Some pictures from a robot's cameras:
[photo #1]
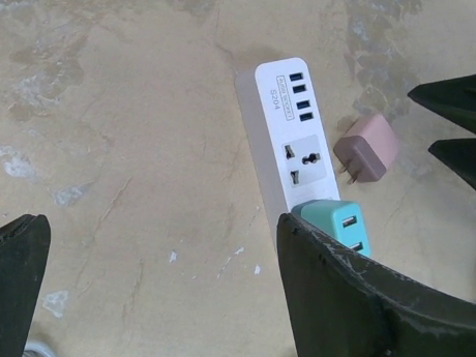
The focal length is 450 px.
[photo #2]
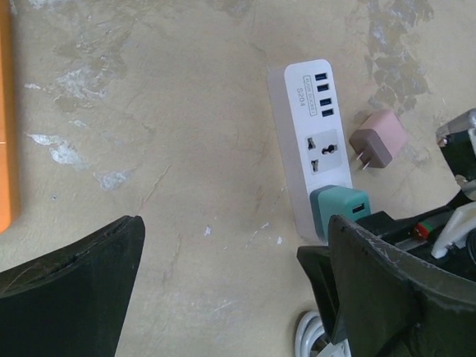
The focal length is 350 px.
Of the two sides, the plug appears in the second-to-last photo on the right.
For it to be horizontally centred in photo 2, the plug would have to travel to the left.
